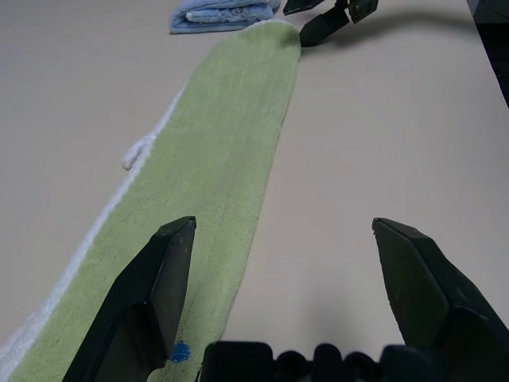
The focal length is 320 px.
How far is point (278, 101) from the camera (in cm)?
33.0
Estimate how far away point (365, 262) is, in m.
0.214
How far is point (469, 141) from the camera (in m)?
0.275
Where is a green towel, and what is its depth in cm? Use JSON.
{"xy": [205, 169], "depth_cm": 27.2}
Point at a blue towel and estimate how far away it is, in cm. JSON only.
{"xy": [196, 16], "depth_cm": 48.3}
